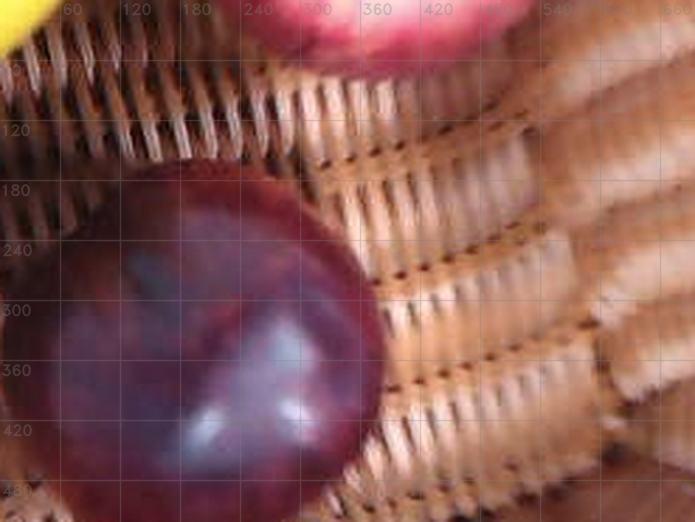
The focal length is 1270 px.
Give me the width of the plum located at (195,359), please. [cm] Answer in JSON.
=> {"value_cm": 5.6}
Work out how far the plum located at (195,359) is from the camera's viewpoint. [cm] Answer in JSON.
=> {"value_cm": 18.4}
